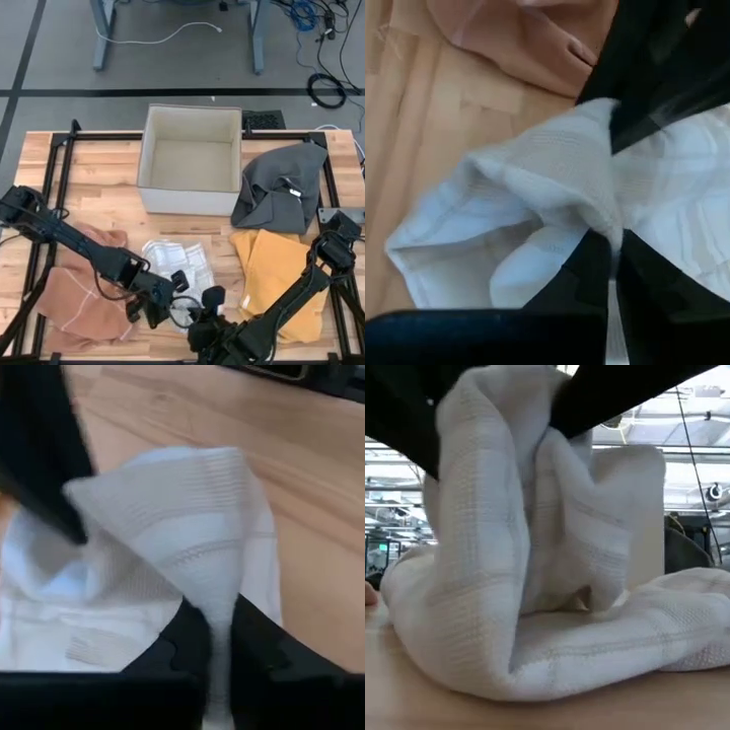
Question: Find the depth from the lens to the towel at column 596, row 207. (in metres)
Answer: 0.097 metres.

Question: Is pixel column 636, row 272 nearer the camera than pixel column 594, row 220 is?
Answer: Yes.

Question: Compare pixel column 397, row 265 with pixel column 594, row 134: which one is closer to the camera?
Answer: Pixel column 594, row 134.

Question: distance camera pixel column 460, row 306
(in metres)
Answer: 0.168 metres.

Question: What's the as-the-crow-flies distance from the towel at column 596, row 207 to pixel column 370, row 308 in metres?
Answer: 0.121 metres.

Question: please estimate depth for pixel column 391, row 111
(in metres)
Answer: 0.192 metres.

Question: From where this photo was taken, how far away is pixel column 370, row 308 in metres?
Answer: 0.155 metres.

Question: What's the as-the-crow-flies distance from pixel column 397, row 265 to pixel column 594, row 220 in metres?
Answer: 0.111 metres.

